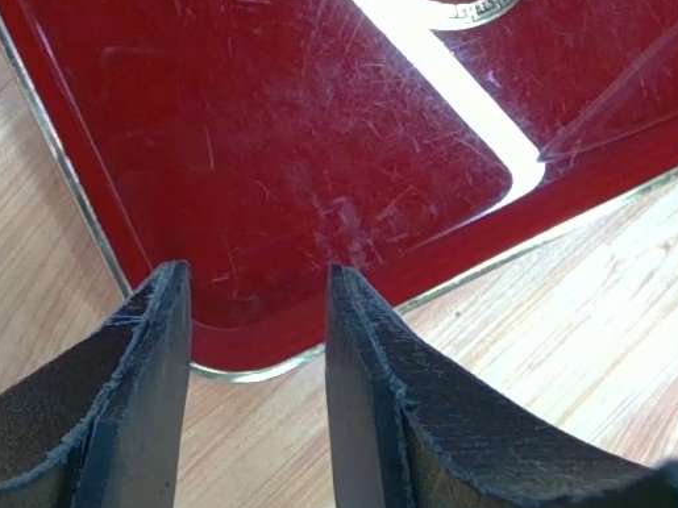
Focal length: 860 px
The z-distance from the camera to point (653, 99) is 10 inches.
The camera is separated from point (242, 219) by 9 inches.
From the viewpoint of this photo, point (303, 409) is 10 inches away.
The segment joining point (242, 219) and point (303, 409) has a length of 2 inches.
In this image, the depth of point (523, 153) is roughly 10 inches.
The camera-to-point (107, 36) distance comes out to 8 inches.
